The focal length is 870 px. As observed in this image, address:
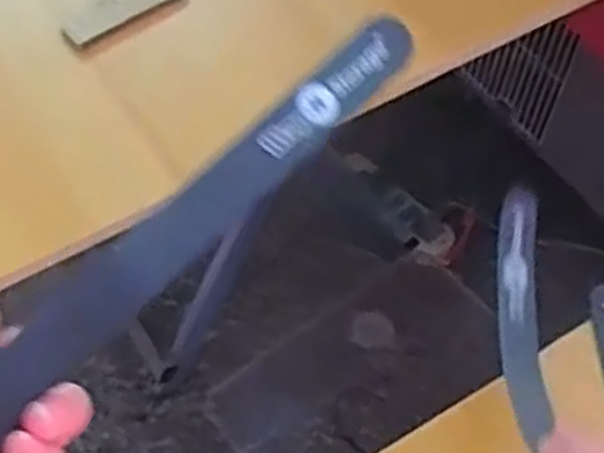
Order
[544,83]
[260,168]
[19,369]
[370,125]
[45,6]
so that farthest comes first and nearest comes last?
[370,125] → [544,83] → [45,6] → [260,168] → [19,369]

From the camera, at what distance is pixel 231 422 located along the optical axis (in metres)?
1.007

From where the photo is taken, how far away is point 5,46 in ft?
1.983

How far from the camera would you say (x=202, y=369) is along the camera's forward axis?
102.2 cm

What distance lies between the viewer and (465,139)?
1410 millimetres

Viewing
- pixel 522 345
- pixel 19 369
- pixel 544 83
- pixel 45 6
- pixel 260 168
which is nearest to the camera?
pixel 19 369

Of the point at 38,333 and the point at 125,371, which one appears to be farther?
the point at 125,371

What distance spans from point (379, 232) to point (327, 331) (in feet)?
0.512

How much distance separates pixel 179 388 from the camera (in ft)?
3.301

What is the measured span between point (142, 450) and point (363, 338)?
0.298 m

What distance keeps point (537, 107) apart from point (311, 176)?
30.0 cm

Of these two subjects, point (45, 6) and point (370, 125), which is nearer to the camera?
point (45, 6)

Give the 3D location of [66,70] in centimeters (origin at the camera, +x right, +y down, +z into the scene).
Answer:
(-16.8, -11.2, 61.4)

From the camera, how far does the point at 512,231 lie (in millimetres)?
467

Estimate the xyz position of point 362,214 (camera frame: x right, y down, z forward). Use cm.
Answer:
(7.8, -1.5, 114.5)

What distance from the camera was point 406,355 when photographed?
108.0cm

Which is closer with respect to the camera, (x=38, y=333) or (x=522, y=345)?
(x=38, y=333)

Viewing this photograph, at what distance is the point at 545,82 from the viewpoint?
1.110 metres

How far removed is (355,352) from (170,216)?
2.652 ft

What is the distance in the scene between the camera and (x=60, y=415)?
0.267 metres

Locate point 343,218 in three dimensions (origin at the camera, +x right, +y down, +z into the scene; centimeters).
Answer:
(5.4, -1.0, 113.3)

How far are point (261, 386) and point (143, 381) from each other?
0.462 feet

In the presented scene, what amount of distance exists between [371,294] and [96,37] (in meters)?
0.598
